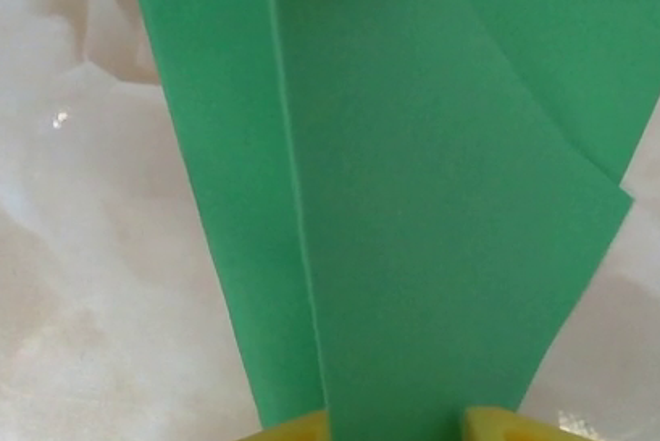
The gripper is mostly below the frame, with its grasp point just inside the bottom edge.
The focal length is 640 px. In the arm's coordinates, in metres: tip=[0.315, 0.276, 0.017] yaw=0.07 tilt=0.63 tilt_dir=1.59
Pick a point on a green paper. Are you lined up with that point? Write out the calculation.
Green paper: pixel (207, 16)
Going straight down, the gripper lands at: (414, 437)
Offset right in the picture ≈ -0.035 m
Offset up in the picture ≈ 0.069 m
Picture right, in the arm's axes = (cos(yaw), sin(yaw)) = (cos(0.07), sin(0.07)) = (0.998, 0.070)
Picture up, in the arm's axes = (-sin(yaw), cos(yaw)) = (-0.070, 0.998)
Move = offset right · picture right + offset up · picture up = -0.035 · (0.998, 0.070) + 0.069 · (-0.070, 0.998) = (-0.040, 0.066) m
New position = tip + move = (0.315, 0.276) + (-0.040, 0.066) = (0.275, 0.342) m
Distance to move = √((-0.040)² + 0.066²) = 0.077 m
Lined up (within 0.02 m)? 0.077 ≥ 0.02, so no
